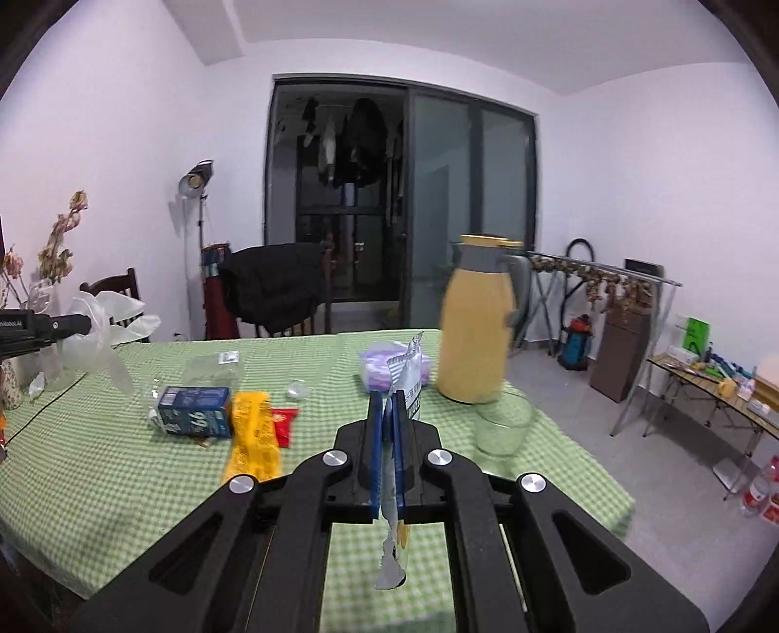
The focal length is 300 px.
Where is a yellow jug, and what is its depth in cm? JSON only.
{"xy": [477, 335], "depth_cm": 50.9}
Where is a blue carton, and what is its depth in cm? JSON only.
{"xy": [194, 412], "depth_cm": 37.7}
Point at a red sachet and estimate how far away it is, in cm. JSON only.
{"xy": [285, 426], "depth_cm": 43.7}
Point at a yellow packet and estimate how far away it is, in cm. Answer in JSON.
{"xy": [253, 438], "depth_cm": 37.4}
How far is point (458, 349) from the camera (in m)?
0.53
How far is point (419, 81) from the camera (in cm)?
177.0
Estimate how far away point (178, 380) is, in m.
0.56
